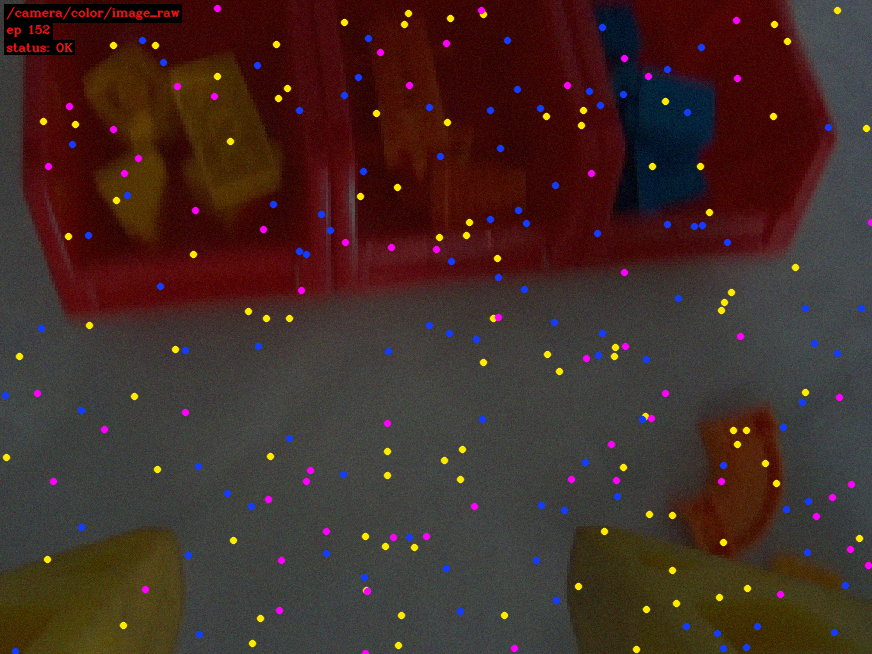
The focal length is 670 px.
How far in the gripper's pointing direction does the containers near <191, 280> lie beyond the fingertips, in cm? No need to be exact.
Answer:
approximately 20 cm
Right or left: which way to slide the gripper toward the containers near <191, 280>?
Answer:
left
